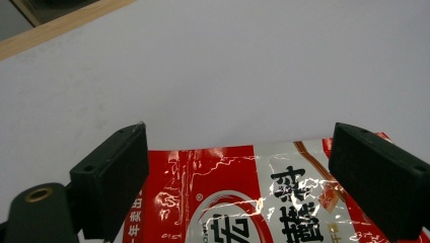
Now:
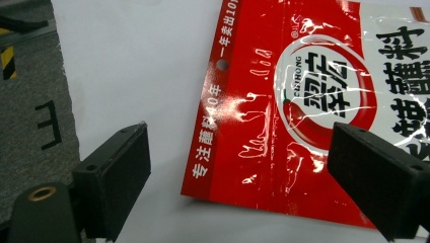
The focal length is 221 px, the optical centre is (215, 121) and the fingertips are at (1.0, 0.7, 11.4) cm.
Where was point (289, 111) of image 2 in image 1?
out of view
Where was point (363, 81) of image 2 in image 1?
[263, 236]
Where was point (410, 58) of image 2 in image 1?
[299, 199]
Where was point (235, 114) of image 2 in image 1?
out of view
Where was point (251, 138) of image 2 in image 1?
out of view
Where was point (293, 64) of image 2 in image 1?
[201, 233]
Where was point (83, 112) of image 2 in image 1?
out of view
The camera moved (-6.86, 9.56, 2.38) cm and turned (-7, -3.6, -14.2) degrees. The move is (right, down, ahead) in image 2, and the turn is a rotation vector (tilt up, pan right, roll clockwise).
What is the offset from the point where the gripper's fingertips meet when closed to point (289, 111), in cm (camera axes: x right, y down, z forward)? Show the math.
In image 1: out of view, so can't triangulate
Depth by eye ≈ 13.1 cm
Right of the camera = (x - centre x) × depth / focal length = (289 - 215) × 13.1 / 221 = 4.4 cm
Down from the camera = (y - centre y) × depth / focal length = (111 - 121) × 13.1 / 221 = -0.6 cm
From the fingertips = (right, down, depth) - fingertips = (4.4, -0.6, 13.1) - (1.0, 0.7, 11.4) = (3.4, -1.3, 1.7) cm
Is that point where the fingertips would close? no
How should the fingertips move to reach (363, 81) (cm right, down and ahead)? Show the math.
In image 1: (263, 236)
Lens distortion: small
Without the rotation = (263, 236) rotated by (7, 3.6, 14.2) degrees = (249, 214)
Parallax in y = 214 - 81 = 133 px
Pixels from centre = 214 - 121 = 93 px
Depth = (focal length × move down - pixels from centre × move ahead) / parallax = (221 × 9.56 - 93 × 2.38) / 133 = (2112.76 - 221.34) / 133 = 1891.42 / 133 = 14.2 cm
Right of the camera = (x - centre x) × depth / focal length = (363 - 215) × 14.2 / 221 = 9.5 cm
Down from the camera = (y - centre y) × depth / focal length = (81 - 121) × 14.2 / 221 = -2.6 cm
From the fingertips = (right, down, depth) - fingertips = (9.5, -2.6, 14.2) - (1.0, 0.7, 11.4) = (8.5, -3.3, 2.8) cm
Is that point where the fingertips would close? no
